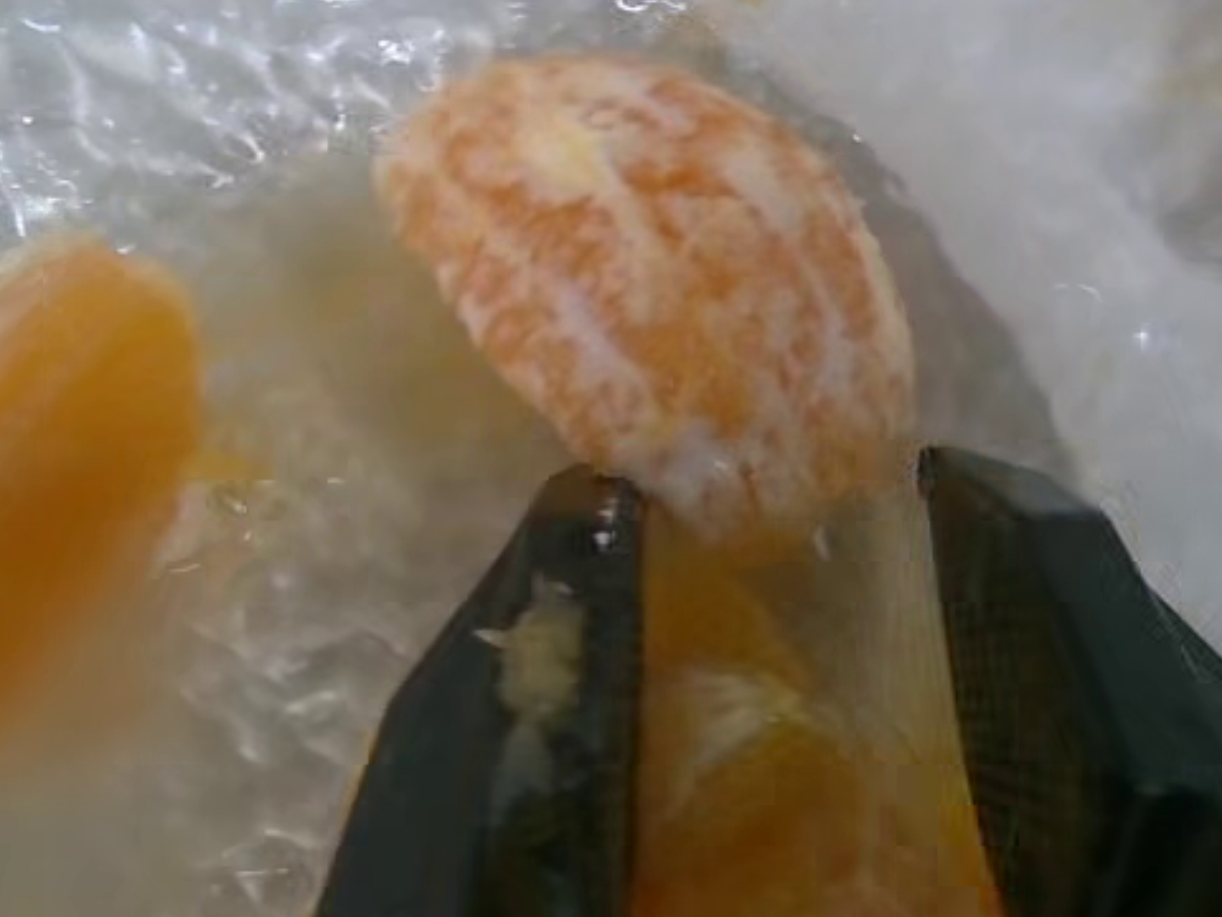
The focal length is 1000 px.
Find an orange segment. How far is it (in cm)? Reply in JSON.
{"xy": [661, 265], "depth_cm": 9.4}
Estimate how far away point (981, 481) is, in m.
0.096
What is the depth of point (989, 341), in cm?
11.2
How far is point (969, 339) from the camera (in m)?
0.111
